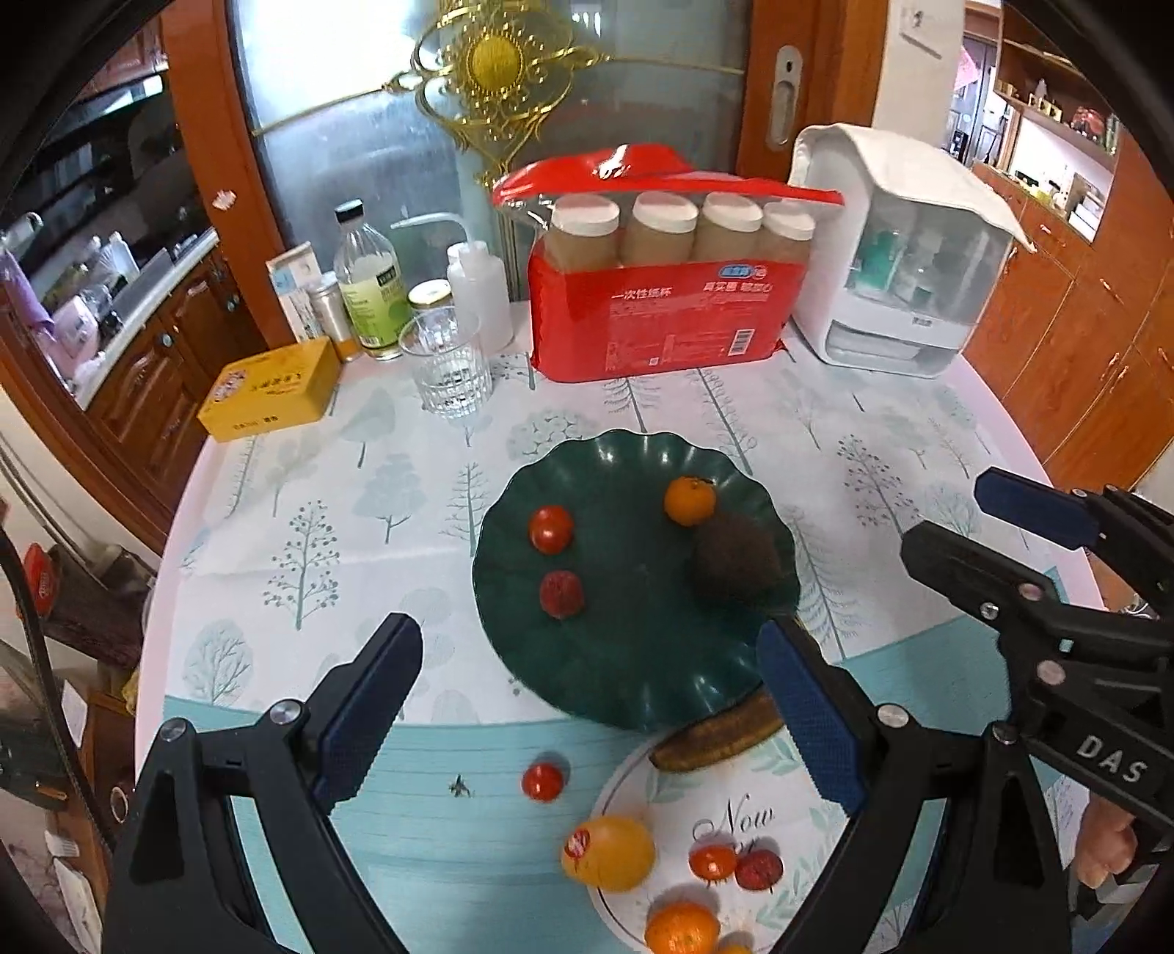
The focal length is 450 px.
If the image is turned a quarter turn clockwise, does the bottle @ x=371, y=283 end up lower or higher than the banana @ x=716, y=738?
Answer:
Higher
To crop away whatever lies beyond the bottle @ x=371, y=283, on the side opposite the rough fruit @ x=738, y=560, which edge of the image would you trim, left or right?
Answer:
Left
